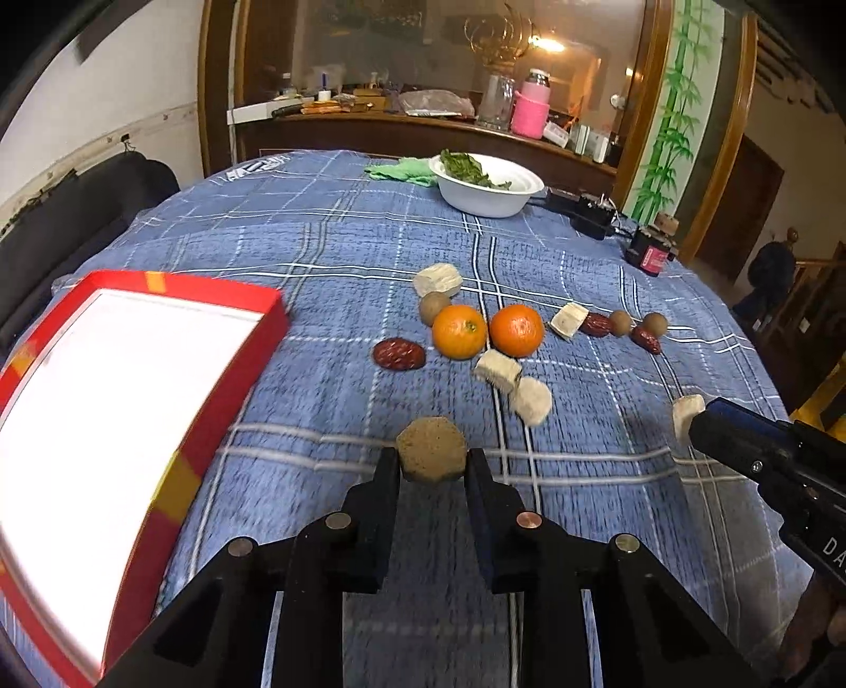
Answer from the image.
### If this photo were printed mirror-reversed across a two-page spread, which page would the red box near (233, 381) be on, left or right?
right

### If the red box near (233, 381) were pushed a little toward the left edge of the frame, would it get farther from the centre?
yes

